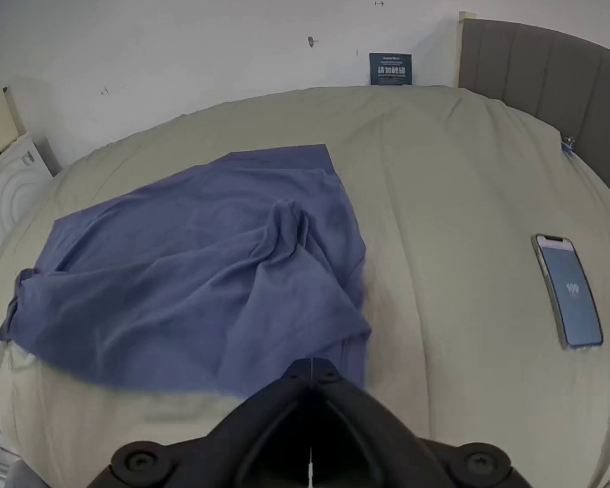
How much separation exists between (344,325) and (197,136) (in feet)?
2.017

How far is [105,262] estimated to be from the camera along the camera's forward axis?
0.863 ft

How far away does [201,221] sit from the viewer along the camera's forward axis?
0.917 feet

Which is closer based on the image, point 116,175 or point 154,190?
point 154,190

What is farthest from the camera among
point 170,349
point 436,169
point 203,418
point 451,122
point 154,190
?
point 451,122

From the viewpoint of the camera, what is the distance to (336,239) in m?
0.233

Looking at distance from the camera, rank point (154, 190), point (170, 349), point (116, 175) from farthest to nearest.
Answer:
point (116, 175) > point (154, 190) > point (170, 349)

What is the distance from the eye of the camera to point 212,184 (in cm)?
32.6

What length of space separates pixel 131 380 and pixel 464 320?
30.0cm

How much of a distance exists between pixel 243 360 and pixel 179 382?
63mm

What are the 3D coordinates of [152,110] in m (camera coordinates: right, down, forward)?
(-0.710, -0.626, 0.907)

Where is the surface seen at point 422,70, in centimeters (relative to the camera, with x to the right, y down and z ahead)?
(48.5, -73.8, 79.8)

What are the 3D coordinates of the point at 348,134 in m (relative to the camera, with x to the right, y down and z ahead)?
(0.078, -0.199, 0.419)

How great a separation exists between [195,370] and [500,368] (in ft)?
0.814

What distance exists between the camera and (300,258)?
21.0cm

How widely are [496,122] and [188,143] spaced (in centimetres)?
73.8

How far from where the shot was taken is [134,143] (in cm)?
72.0

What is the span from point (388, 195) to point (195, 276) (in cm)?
23.6

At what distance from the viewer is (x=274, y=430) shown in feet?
0.198

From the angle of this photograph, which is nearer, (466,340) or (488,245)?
(466,340)

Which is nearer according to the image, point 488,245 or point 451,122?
point 488,245

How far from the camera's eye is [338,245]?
229 mm

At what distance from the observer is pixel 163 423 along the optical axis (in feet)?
0.475
